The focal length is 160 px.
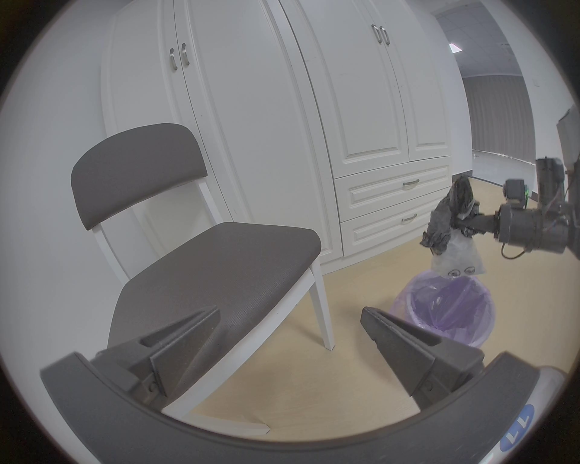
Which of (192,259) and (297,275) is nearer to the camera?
(297,275)

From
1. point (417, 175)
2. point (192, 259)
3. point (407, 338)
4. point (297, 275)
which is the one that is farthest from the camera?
point (417, 175)

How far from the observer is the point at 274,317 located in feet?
0.678

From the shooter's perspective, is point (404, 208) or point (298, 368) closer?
point (298, 368)

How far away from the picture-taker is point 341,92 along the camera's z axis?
42.0 cm

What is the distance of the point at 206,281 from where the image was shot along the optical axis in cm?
21.0

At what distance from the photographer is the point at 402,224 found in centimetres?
69.9

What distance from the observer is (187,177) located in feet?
1.296

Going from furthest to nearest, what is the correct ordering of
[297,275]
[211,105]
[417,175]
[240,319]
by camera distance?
[417,175], [211,105], [297,275], [240,319]

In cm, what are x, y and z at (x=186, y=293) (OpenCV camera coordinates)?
(-14.8, 8.8, 19.2)

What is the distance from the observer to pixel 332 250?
27.20 inches

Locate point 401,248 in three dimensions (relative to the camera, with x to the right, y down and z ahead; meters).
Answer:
(0.616, 0.086, 0.746)

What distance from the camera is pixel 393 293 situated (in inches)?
21.37

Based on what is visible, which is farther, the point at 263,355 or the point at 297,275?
the point at 263,355

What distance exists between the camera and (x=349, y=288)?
0.644 meters

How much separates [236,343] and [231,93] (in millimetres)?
621

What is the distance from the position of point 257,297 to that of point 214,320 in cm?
8.5

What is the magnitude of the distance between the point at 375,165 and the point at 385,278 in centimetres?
48.8

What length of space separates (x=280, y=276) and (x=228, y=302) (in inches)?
2.71

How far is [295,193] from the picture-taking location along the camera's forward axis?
21.93 inches

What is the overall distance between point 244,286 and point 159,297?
0.510ft

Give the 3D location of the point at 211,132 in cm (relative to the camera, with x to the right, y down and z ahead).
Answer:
(-25.4, -32.3, 42.2)

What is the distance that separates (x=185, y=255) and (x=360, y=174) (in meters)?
0.631
